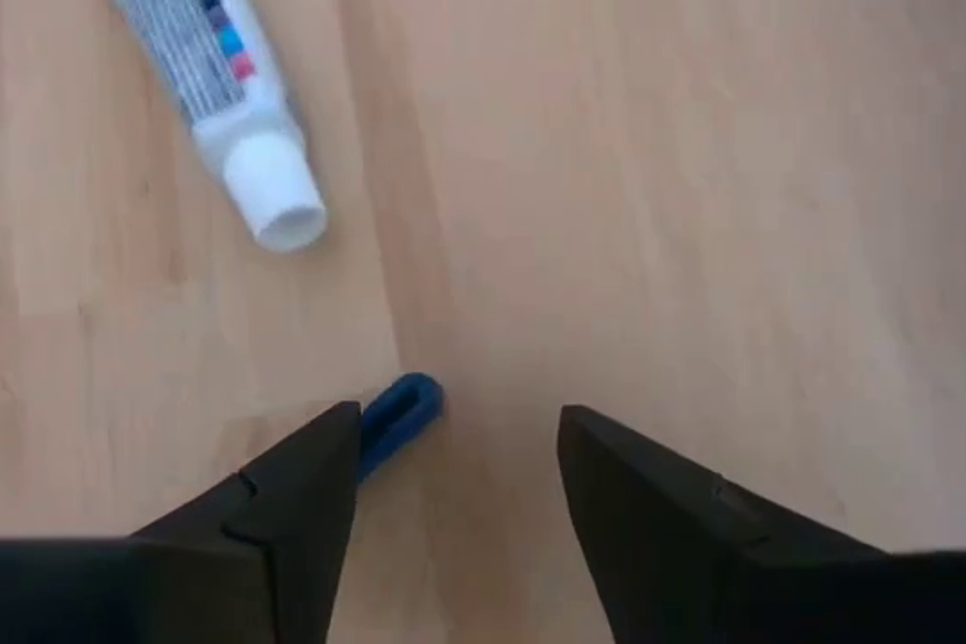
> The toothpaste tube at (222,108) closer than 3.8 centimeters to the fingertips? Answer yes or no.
No.
